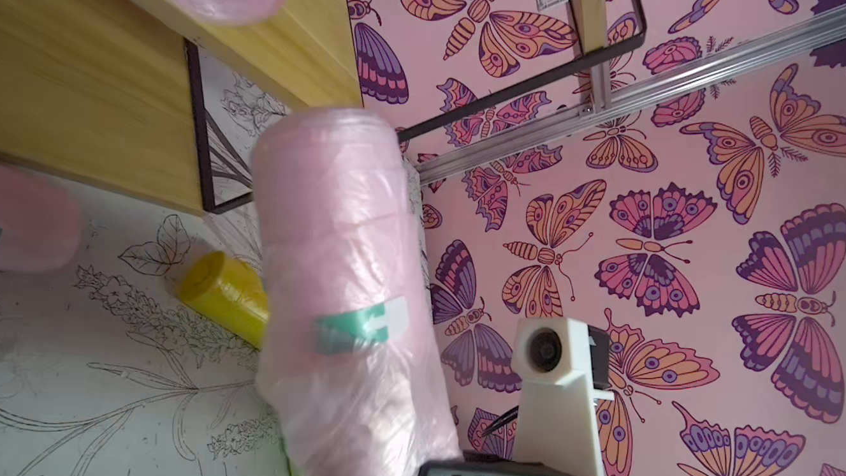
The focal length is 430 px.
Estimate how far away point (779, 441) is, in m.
0.65
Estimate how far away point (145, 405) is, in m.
0.31
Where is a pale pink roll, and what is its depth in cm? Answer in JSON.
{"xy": [350, 321], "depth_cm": 11.7}
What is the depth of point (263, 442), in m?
0.40
